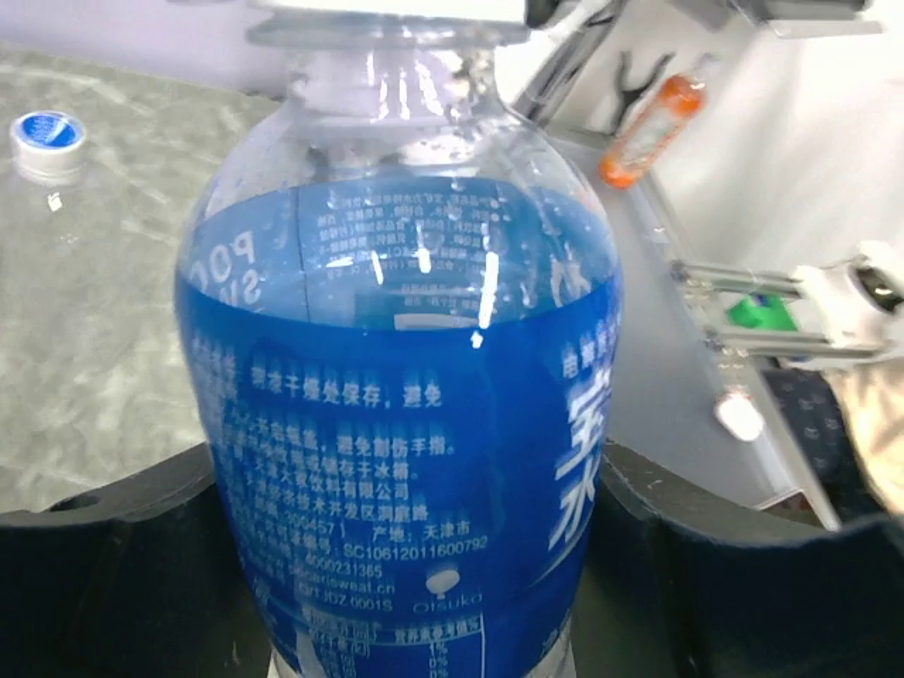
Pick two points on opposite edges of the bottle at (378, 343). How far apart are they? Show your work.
Physical size ≈ 5.0 cm
Edge pixels: (182, 343), (616, 343)
Apparent size = 616 − 182 = 434 px
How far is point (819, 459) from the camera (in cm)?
80.6
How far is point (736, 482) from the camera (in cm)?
64.8
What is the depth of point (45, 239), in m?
0.467
